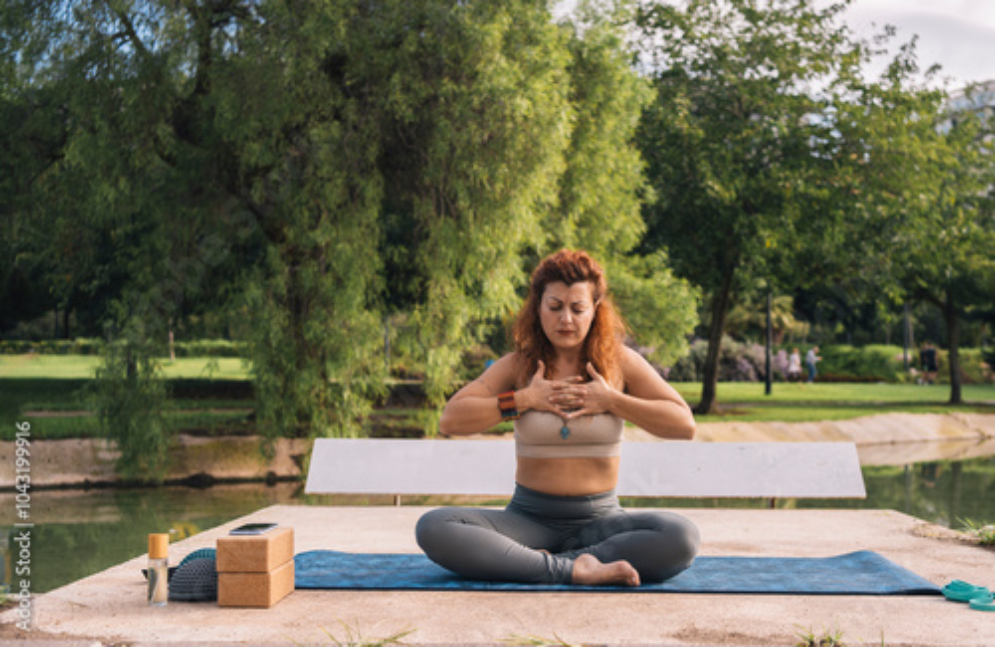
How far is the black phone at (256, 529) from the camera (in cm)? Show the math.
Edge pixels: (231, 529), (275, 528)
Physical size across the line of sight ≈ 18.4 cm
Apparent size = sqrt((275 - 231)^2 + (529 - 528)^2) = 44 px
Focal length ≈ 1070 px
Distance from the camera = focal length * physical size / apparent size = 1070 * 18.4 / 44 = 447.5 cm
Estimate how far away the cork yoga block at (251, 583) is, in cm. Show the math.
Edge pixels: (217, 594), (294, 581)
Physical size across the line of sight ≈ 32.2 cm
Apparent size = sqrt((294 - 217)^2 + (594 - 581)^2) = 78 px
Distance from the camera = focal length * physical size / apparent size = 1070 * 32.2 / 78 = 441.7 cm
